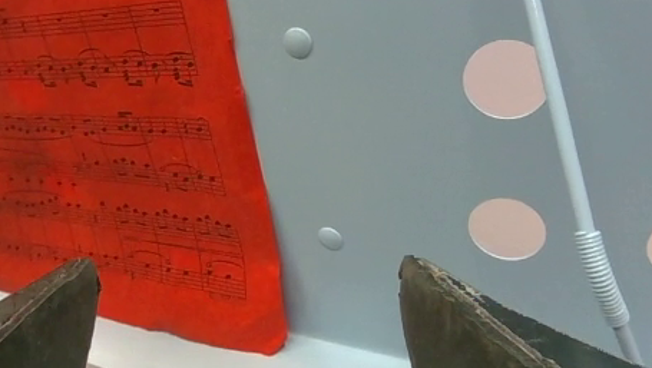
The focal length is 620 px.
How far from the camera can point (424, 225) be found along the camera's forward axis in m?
0.196

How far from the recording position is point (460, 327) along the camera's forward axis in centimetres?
10.9

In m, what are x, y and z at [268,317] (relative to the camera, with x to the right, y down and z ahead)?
(-0.022, 0.050, 0.230)

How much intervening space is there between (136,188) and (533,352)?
175 millimetres

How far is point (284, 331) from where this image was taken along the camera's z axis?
229 mm

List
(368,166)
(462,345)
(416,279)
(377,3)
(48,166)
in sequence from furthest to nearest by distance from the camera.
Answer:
(48,166)
(368,166)
(377,3)
(416,279)
(462,345)

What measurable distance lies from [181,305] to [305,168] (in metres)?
0.085

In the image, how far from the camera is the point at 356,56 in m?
0.178

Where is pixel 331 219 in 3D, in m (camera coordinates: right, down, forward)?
(0.001, 0.012, 0.208)

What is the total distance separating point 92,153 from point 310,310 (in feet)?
0.335

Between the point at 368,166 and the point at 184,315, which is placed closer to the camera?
the point at 368,166

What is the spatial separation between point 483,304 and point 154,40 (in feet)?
0.455

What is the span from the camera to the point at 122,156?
0.742 ft

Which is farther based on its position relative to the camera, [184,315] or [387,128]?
[184,315]

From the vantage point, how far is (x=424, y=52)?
0.560ft

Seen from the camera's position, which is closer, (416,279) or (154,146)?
(416,279)

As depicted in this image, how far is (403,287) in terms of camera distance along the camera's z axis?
13.8cm

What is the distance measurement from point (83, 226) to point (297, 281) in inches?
3.76

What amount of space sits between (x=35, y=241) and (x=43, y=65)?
0.282 ft

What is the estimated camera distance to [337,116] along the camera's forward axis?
0.623ft

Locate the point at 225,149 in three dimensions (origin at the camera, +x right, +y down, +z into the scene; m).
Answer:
(-0.035, -0.012, 0.210)

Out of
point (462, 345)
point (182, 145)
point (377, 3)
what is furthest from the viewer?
point (182, 145)

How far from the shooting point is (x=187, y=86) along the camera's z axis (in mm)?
204
